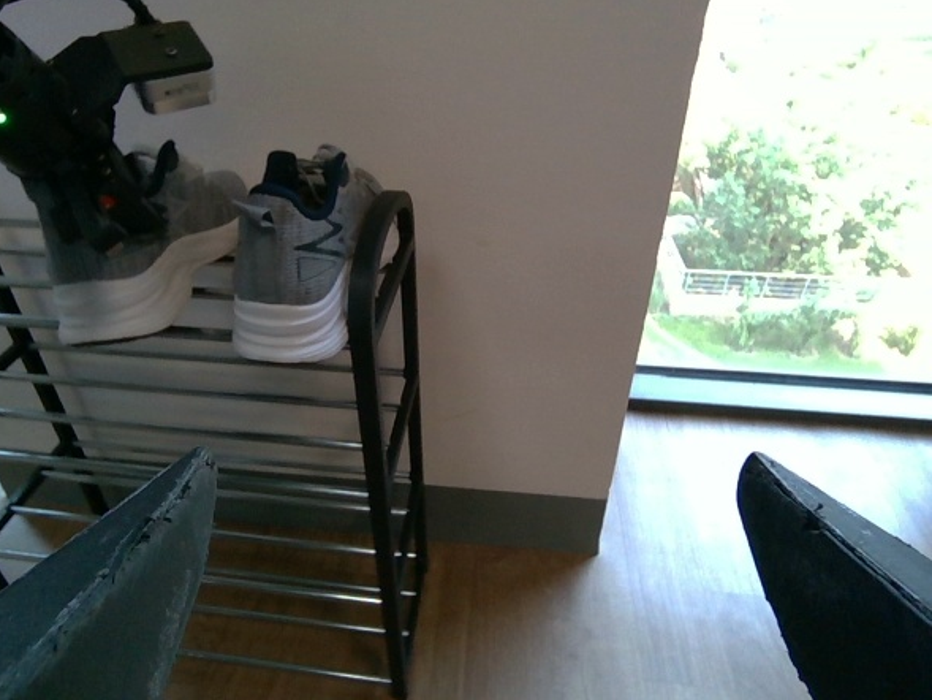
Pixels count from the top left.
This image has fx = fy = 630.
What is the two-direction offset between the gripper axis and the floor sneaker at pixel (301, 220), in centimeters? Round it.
8 to the left, 7 down
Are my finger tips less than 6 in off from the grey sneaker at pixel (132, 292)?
no
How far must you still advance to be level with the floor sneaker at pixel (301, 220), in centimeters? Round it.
29
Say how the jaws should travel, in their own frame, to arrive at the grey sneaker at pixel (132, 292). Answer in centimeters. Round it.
20 to the left, 12 down, 29 forward
